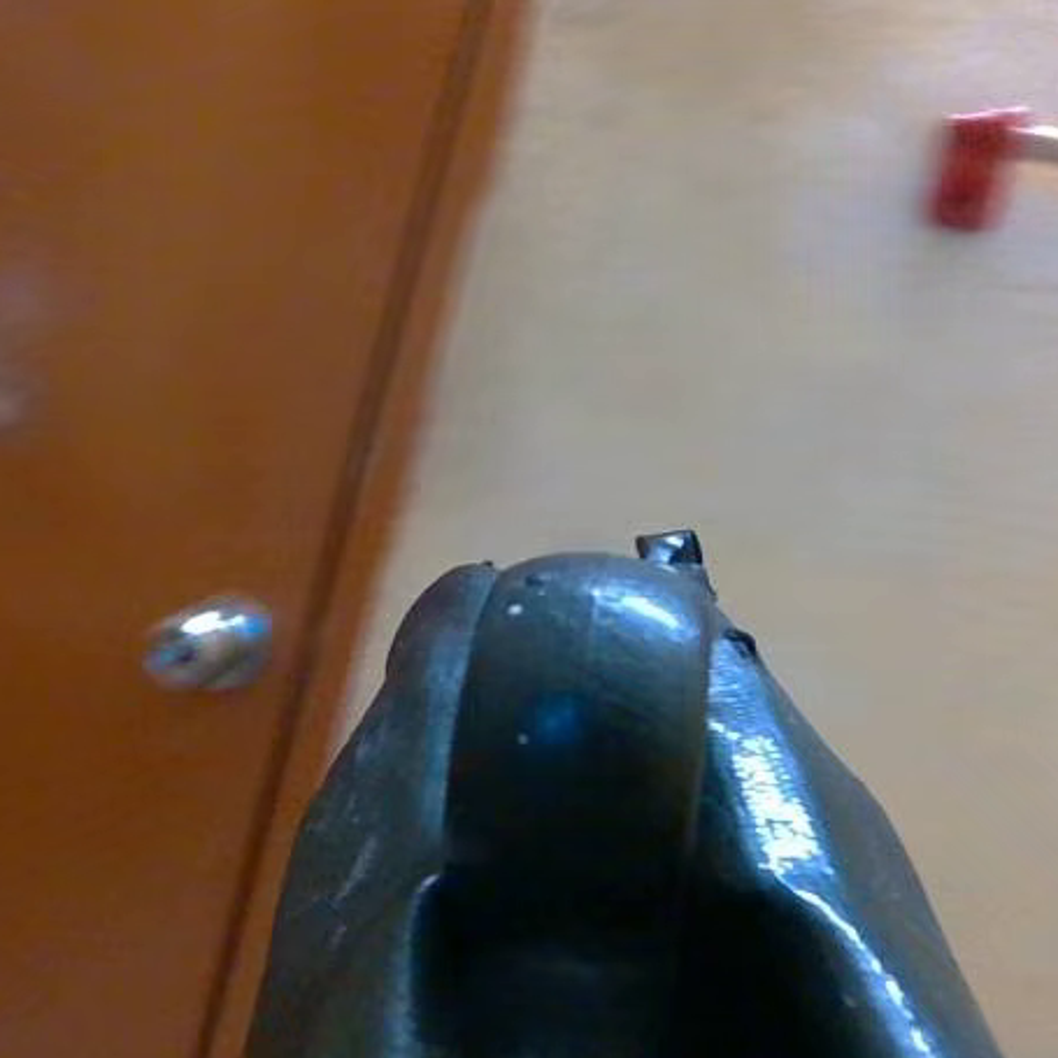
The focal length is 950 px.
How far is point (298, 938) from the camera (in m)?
0.06
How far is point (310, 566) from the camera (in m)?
0.58
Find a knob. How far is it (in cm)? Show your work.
Position in the image: (203, 642)
Edges: (208, 603), (208, 689)
Apparent size = 689 - 603 = 86 px
True size ≈ 5.4 cm
Distance from the camera = focal length · true size / apparent size = 950 · 5.4 / 86 = 59.7 cm
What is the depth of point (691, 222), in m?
0.55
